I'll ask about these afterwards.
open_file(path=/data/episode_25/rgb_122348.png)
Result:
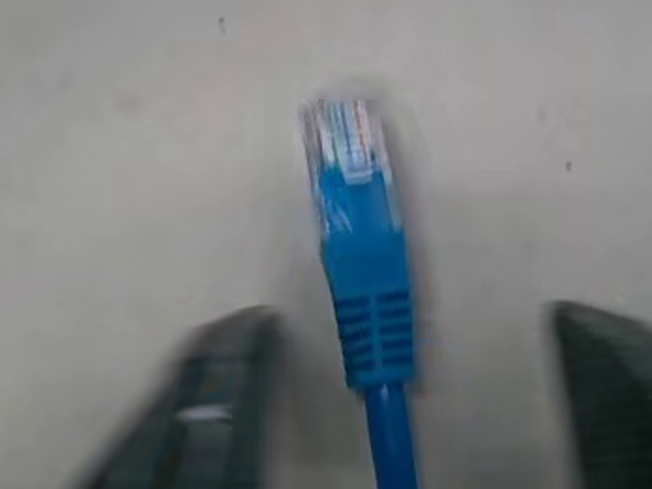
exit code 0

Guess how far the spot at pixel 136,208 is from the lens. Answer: About 10.4 centimetres.
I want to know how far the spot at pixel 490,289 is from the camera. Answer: About 10.4 centimetres.
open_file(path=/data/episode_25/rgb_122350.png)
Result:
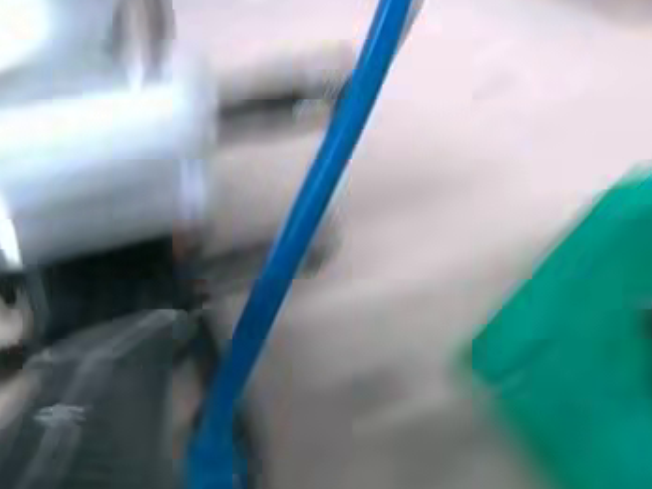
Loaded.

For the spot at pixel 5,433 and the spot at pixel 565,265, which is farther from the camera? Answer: The spot at pixel 565,265.
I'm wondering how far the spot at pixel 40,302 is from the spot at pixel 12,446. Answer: About 9.9 centimetres.
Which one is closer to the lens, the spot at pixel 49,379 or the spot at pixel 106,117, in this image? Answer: The spot at pixel 49,379.
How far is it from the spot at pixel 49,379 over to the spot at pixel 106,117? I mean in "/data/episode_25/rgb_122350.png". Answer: About 8.0 centimetres.
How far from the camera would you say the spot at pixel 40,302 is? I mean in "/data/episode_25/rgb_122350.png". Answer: About 16.0 centimetres.
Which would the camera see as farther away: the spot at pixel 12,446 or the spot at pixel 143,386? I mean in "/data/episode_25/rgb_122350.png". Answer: The spot at pixel 143,386.
